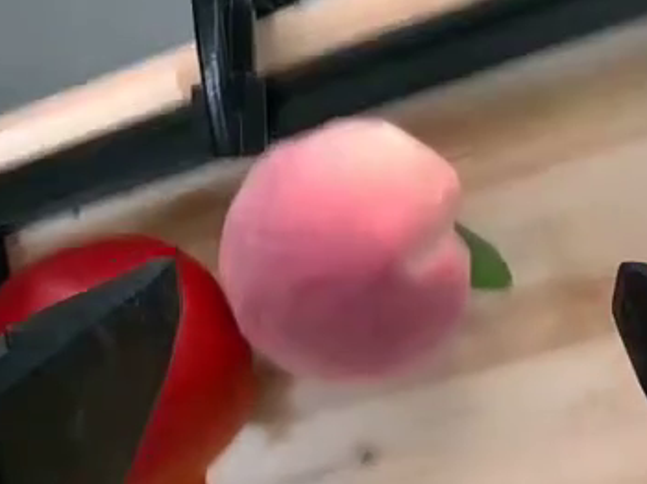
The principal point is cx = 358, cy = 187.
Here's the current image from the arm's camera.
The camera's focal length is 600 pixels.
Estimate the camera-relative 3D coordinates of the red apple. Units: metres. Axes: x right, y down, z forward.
(-0.039, 0.049, 0.158)

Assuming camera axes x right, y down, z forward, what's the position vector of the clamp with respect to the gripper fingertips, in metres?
(-0.048, -0.063, 0.077)

